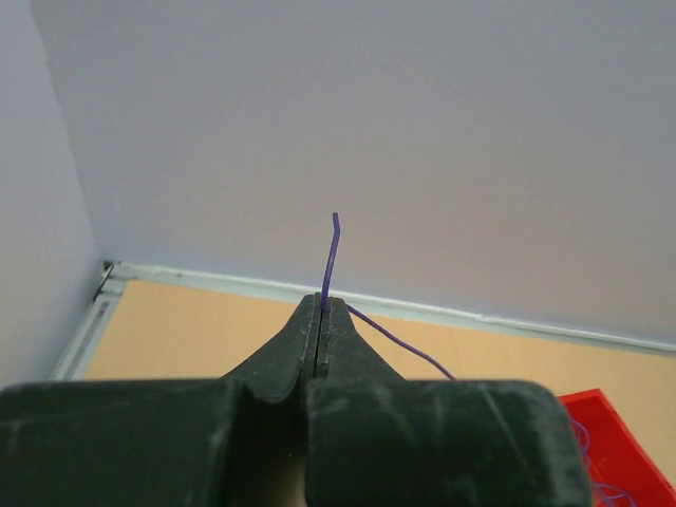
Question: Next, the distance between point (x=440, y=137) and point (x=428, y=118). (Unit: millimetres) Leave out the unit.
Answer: 30

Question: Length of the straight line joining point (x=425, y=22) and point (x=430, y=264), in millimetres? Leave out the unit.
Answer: 342

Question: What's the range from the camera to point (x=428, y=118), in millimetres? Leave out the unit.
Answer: 470

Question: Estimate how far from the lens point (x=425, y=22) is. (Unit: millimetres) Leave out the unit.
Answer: 399

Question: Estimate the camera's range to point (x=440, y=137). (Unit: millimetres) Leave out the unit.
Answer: 486

